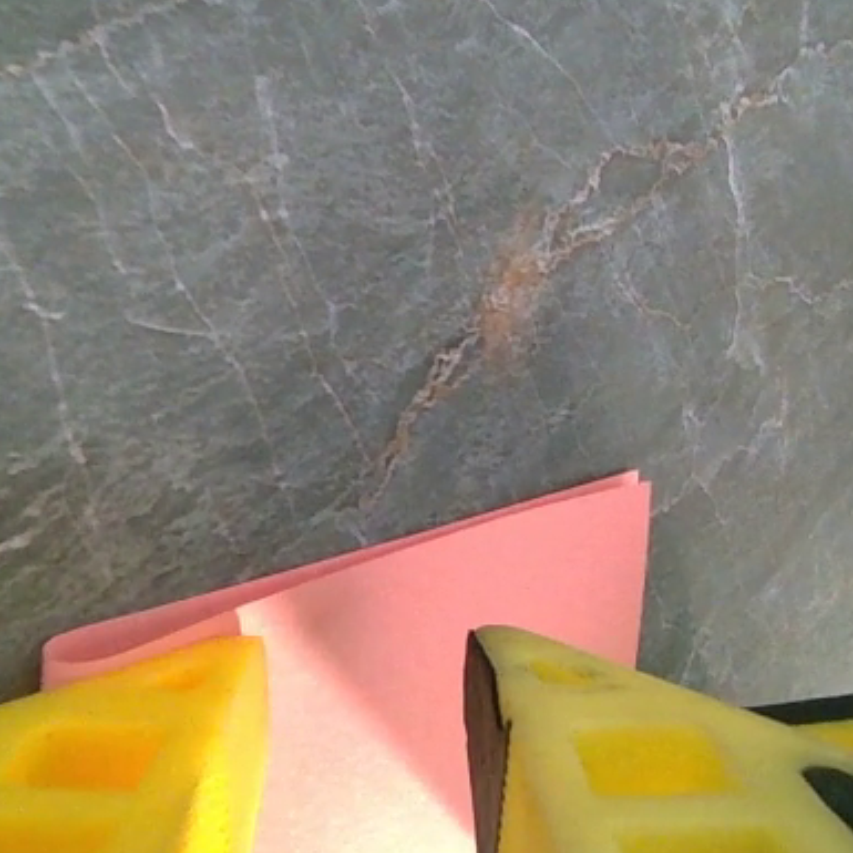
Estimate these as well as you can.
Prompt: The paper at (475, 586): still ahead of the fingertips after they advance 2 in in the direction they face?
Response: no

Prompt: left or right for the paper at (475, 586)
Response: right

